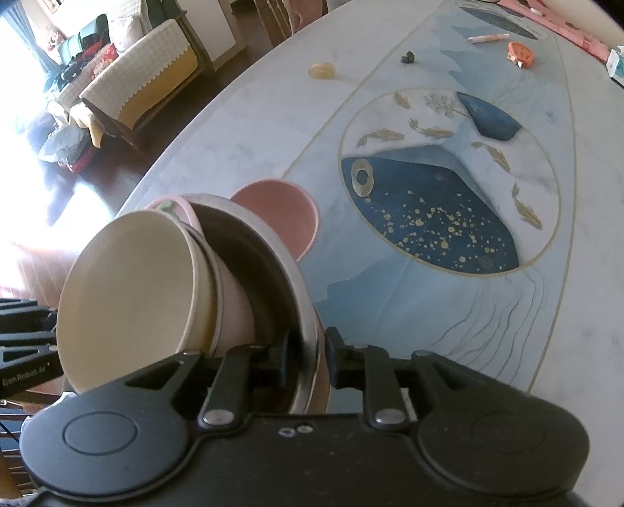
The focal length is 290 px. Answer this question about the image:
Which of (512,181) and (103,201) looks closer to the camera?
(512,181)

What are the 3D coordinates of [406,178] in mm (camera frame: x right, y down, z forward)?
(95, -83, 254)

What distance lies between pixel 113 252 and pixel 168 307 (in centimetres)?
4.9

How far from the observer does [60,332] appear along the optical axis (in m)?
0.12

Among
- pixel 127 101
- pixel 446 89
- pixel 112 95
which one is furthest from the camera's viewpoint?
pixel 127 101

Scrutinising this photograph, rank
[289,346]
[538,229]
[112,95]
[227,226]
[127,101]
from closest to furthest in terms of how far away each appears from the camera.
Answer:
1. [289,346]
2. [227,226]
3. [538,229]
4. [112,95]
5. [127,101]

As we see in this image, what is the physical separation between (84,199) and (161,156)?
74.37 inches

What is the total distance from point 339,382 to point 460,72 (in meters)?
0.42

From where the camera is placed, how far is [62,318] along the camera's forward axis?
0.12 metres

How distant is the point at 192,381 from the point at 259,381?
0.02m

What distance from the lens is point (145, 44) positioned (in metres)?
1.08

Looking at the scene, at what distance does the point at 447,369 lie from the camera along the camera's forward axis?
7.7 cm

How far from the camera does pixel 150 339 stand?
130 millimetres

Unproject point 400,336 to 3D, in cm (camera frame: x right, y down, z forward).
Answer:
(7.2, 5.3, 20.9)

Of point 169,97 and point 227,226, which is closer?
point 227,226

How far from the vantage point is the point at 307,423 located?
0.06 meters

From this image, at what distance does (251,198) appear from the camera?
0.673 feet

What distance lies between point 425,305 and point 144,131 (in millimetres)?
1989

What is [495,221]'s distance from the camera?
0.22 meters

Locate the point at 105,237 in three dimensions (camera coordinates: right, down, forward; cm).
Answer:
(-11.4, -1.7, 13.6)

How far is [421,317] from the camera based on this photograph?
21.1cm

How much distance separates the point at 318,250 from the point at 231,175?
134 millimetres

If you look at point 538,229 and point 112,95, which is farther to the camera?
point 112,95
